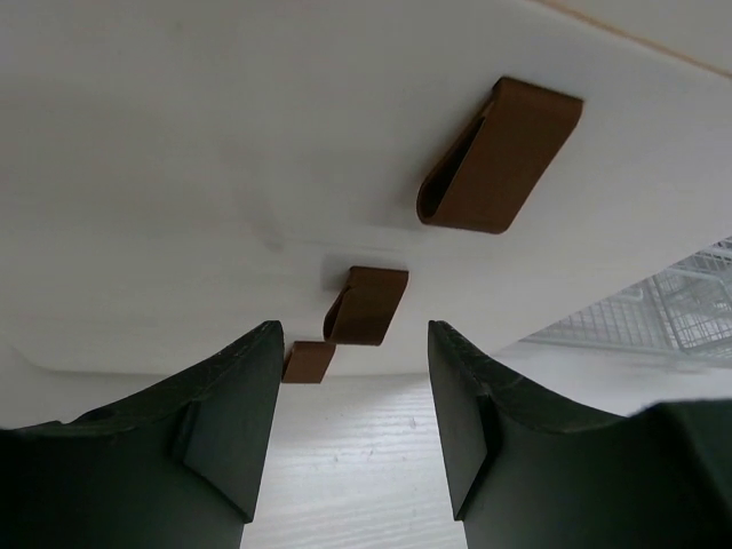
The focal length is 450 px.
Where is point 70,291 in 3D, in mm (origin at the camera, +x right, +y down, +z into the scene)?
(-94, 3, 139)

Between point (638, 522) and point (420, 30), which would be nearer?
point (638, 522)

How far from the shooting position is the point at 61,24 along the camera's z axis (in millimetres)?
64

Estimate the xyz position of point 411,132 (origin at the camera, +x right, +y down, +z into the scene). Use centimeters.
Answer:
(0.8, -3.0, 9.0)

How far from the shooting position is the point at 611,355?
376mm

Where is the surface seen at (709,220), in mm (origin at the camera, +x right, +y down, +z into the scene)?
(109, -19, 142)

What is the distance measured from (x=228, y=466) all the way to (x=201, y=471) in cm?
1.5

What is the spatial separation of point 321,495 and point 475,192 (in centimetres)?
20.7

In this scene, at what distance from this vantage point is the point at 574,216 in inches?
5.04

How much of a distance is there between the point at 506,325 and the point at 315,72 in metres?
0.176

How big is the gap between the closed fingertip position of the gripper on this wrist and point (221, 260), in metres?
0.048

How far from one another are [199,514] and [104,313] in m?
0.105

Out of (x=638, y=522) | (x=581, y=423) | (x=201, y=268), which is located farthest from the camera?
(x=201, y=268)

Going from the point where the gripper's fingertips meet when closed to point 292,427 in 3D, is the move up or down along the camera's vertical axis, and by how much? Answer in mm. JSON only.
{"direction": "down", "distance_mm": 67}

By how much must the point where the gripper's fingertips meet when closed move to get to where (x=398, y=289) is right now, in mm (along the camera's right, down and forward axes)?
(16, -13, 1)

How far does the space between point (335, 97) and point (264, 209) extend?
38mm

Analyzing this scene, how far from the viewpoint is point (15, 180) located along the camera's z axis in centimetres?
9.2

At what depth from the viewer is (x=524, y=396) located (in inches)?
3.23

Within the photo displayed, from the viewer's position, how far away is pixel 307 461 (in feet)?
0.816

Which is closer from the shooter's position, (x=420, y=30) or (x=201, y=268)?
(x=420, y=30)

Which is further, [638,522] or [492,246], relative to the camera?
[492,246]

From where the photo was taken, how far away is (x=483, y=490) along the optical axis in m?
0.077

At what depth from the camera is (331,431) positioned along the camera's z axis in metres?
0.261

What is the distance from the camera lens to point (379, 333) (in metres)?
0.164

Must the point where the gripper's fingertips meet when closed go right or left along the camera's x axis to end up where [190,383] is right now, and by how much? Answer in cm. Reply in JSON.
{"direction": "left", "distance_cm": 3.1}

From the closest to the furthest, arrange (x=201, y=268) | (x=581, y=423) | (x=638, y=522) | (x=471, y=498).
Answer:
(x=638, y=522) < (x=581, y=423) < (x=471, y=498) < (x=201, y=268)

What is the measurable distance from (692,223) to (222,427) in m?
0.152
